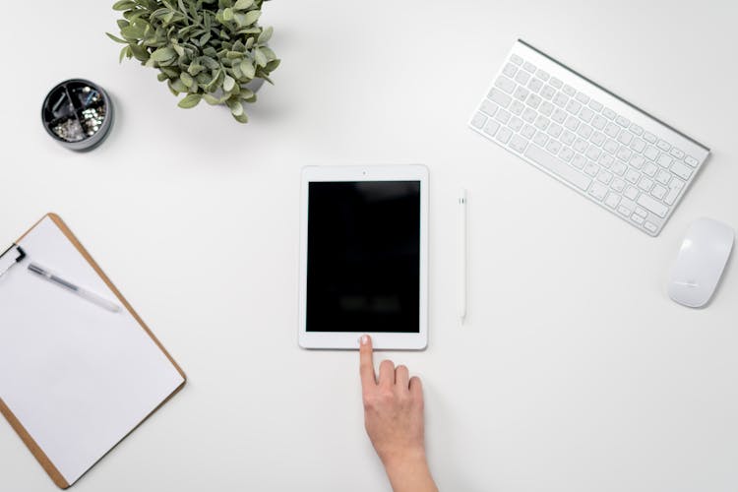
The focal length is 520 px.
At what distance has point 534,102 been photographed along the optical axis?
0.83 m

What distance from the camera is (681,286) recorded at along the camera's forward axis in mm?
781

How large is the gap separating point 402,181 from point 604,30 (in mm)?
399

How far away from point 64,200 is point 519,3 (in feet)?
2.68

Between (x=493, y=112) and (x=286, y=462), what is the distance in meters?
0.65

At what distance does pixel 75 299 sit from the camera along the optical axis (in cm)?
85

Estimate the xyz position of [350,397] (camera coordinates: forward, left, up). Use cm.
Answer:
(82, 3, -24)

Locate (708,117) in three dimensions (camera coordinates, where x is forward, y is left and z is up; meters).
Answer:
(0.81, -0.53, 0.20)

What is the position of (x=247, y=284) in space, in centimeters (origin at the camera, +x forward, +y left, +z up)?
(85, 20, -6)

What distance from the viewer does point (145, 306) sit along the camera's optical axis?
2.80 feet

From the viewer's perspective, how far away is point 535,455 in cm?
79

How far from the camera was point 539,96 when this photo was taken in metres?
0.83

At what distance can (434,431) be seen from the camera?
81 cm

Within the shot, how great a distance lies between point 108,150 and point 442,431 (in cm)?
72

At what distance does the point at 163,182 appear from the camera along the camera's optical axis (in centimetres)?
87

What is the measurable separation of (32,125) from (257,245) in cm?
45

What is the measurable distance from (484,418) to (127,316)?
0.59 metres

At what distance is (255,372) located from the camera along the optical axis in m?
0.83
